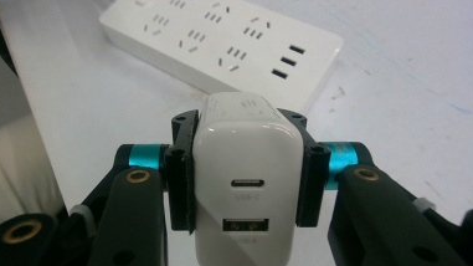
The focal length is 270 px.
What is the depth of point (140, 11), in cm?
25.8
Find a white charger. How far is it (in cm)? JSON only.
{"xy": [248, 149], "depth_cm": 8.0}
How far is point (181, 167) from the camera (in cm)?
8.2
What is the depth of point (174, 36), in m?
0.239
